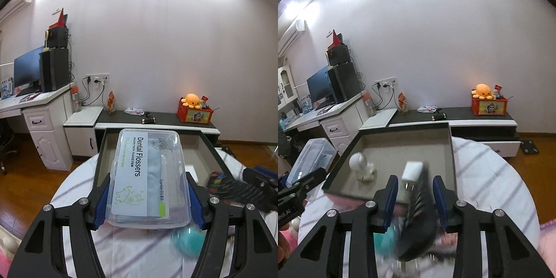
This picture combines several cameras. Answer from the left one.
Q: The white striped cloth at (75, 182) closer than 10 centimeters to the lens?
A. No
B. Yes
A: A
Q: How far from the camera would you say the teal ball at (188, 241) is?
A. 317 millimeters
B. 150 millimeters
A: B
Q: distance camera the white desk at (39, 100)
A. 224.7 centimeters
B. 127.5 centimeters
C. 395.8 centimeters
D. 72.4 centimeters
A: D
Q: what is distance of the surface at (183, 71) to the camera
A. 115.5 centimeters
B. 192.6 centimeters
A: A
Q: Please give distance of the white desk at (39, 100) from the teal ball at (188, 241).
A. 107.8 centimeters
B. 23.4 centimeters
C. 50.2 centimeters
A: A
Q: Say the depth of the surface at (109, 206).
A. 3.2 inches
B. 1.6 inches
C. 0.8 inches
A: A
